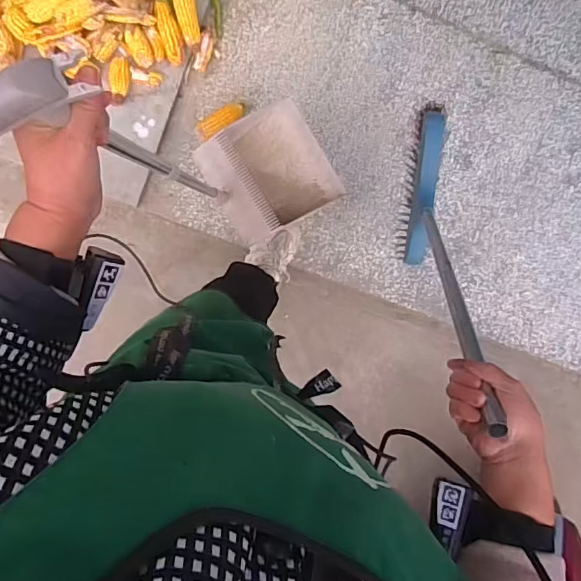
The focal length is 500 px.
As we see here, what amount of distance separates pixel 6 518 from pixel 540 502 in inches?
17.11

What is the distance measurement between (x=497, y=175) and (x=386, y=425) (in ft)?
2.41

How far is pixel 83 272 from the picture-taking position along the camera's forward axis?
16.05 inches

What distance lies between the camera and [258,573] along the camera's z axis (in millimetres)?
222

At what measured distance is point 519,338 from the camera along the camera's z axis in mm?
1412

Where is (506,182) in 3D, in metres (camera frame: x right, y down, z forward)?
(0.578, -0.289, 1.361)

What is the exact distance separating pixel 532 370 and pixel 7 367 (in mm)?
1412

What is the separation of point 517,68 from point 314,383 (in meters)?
1.22

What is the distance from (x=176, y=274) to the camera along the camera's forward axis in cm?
130.8

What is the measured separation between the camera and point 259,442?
28.7 centimetres

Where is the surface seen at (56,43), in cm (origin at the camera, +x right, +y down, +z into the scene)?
(-53.3, -56.0, 113.1)

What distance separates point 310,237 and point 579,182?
2.490 ft

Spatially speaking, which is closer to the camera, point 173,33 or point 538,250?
point 173,33

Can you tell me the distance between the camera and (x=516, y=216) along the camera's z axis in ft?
4.52

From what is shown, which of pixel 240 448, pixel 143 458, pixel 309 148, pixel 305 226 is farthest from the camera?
pixel 305 226

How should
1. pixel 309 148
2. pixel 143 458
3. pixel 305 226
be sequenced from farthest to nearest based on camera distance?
1. pixel 305 226
2. pixel 309 148
3. pixel 143 458

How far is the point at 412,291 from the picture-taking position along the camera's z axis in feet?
4.45

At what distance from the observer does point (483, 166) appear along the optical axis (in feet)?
4.43

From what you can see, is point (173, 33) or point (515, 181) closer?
point (173, 33)

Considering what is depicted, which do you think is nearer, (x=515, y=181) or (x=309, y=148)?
(x=309, y=148)

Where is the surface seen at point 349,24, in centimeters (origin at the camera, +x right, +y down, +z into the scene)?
(14.8, -67.3, 127.9)

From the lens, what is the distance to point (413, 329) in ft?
4.53

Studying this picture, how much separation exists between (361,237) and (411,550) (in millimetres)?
1095
